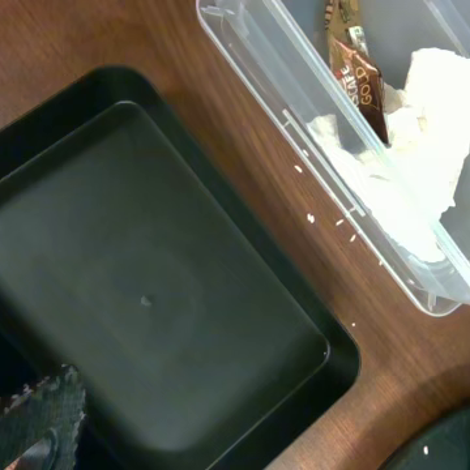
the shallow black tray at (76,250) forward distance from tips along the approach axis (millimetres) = 192
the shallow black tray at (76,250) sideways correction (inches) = 6.0 left
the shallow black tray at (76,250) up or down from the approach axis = down
